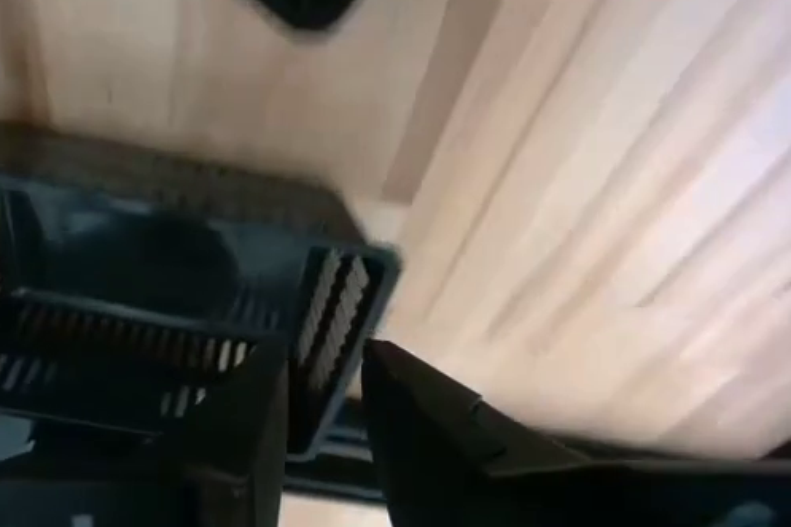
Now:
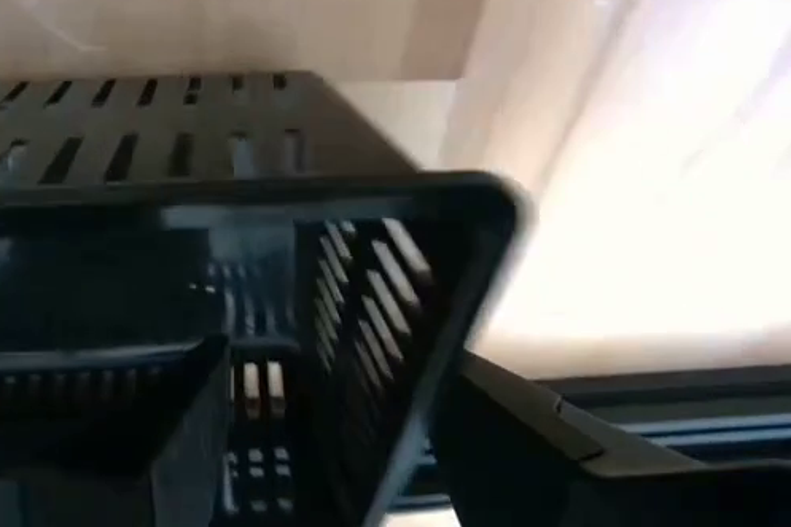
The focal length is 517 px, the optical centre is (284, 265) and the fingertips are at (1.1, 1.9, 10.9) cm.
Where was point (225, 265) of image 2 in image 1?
[243, 278]
